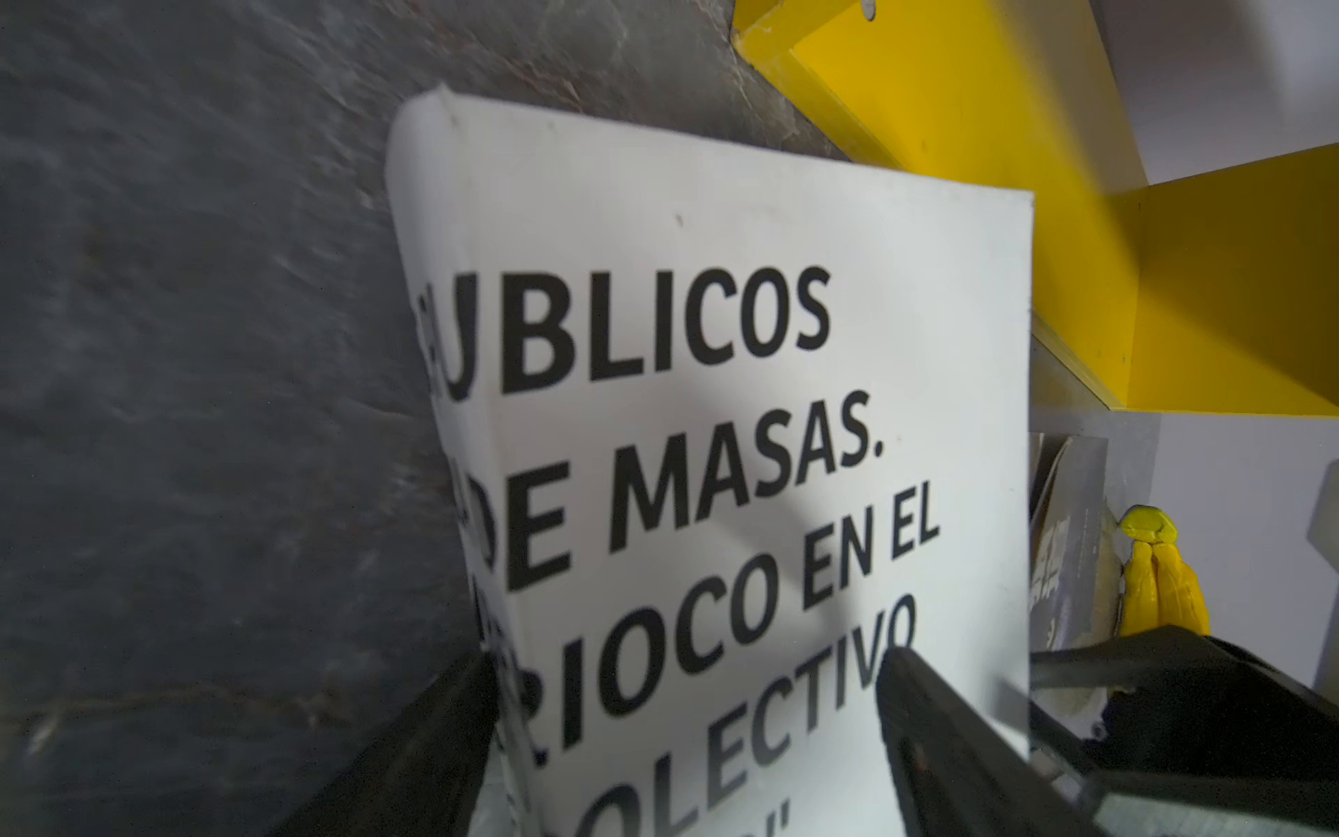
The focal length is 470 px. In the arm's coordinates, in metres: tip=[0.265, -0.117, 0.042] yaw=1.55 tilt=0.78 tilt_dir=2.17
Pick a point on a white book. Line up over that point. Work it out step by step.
White book: at (722, 335)
Going straight down, the gripper lands at: (672, 684)
Error right in the picture ≈ 0.005 m
Error up in the picture ≈ 0.064 m
Picture right, in the arm's axes = (cos(yaw), sin(yaw)) = (cos(1.55), sin(1.55)) = (0.021, 1.000)
Picture up, in the arm's axes = (-sin(yaw), cos(yaw)) = (-1.000, 0.021)
Move = error right × picture right + error up × picture up = 0.005 × (0.021, 1.000) + 0.064 × (-1.000, 0.021) = (-0.064, 0.006) m
Goal = tip + move = (0.265, -0.117) + (-0.064, 0.006) = (0.201, -0.111) m
Distance to move = √((-0.064)² + 0.006²) = 0.064 m
Lined up already (within 0.02 m)? 0.064 ≥ 0.02, so no
